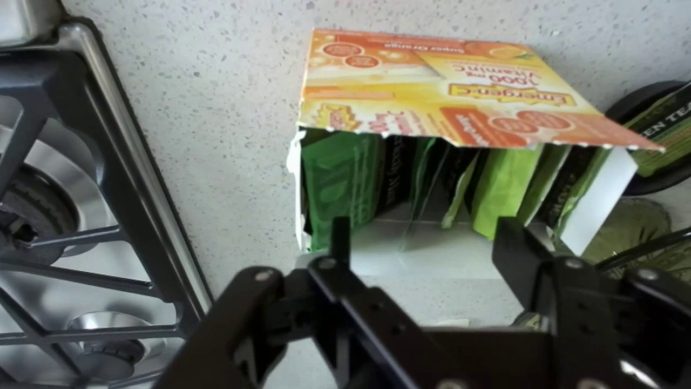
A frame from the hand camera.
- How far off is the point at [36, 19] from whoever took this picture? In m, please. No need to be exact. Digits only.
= 0.22
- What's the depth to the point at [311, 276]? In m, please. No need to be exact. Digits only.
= 0.12
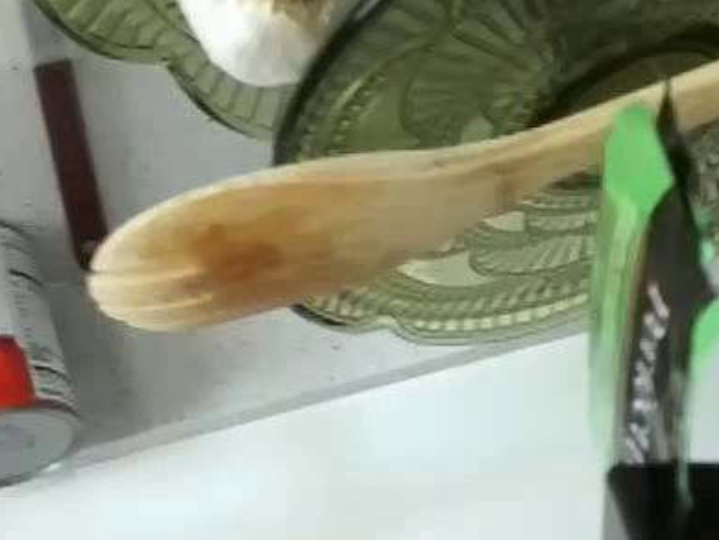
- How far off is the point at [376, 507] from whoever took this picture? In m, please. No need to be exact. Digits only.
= 0.71
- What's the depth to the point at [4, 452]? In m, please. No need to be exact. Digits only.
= 0.64
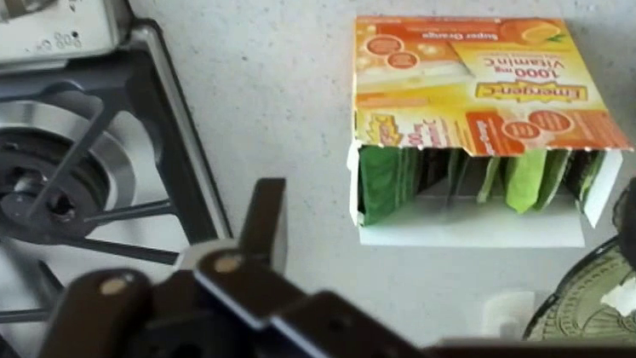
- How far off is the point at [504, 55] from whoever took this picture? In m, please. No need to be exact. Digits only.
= 0.37
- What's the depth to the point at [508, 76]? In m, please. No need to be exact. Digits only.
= 0.35
